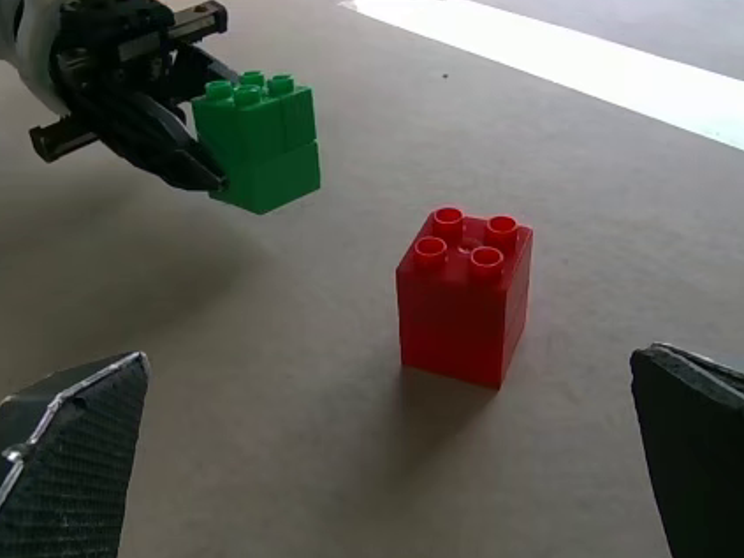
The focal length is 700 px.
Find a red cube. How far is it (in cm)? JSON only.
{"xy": [466, 266], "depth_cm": 18.6}
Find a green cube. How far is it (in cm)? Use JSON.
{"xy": [255, 125], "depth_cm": 24.0}
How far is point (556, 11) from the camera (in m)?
0.412
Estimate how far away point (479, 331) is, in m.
0.188
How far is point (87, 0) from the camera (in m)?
0.276
